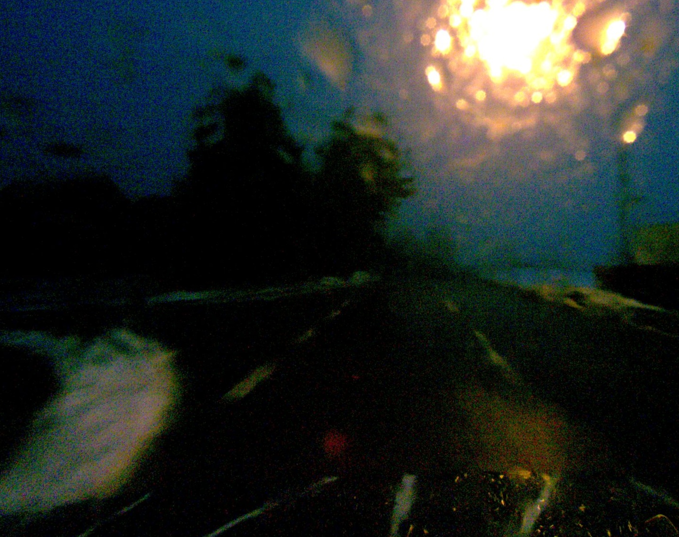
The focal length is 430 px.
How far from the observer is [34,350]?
9.38 meters

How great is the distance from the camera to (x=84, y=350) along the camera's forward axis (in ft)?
27.5

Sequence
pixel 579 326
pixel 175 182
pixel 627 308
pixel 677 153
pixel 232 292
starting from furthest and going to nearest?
pixel 175 182
pixel 232 292
pixel 627 308
pixel 579 326
pixel 677 153

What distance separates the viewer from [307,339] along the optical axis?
29.0 feet

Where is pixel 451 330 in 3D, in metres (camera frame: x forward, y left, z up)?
(8.79, -2.32, -1.29)

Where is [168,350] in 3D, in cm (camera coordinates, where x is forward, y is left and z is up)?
(891, 318, -154)

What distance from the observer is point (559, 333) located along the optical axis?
7.87 m

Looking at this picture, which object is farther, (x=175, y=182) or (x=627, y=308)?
(x=175, y=182)

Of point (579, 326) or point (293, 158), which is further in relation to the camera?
point (293, 158)

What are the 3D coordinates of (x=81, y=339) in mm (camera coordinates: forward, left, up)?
(11220, 5879, -1637)

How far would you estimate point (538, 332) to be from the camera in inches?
314

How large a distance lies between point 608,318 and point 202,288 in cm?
1870

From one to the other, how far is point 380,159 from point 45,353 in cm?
3605

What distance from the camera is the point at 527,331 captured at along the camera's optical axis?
8186 mm

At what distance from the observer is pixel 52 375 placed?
742 centimetres

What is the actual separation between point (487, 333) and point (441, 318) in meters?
2.40

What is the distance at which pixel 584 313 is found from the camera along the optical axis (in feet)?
34.2

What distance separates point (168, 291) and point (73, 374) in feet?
49.6

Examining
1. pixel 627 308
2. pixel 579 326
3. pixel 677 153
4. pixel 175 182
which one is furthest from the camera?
pixel 175 182

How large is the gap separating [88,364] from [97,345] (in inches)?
65.6

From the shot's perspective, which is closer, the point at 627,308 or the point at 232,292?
the point at 627,308

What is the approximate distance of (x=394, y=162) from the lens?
44.8 m

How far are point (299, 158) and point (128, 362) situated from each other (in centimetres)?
2222
